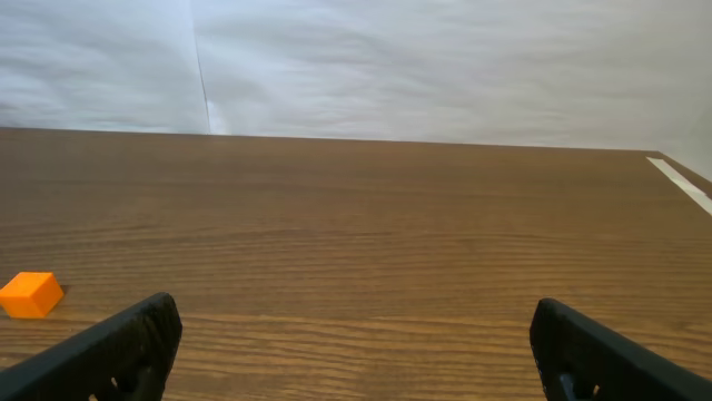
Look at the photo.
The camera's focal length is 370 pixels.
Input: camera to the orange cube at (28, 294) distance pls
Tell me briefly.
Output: About 286 mm from the camera.
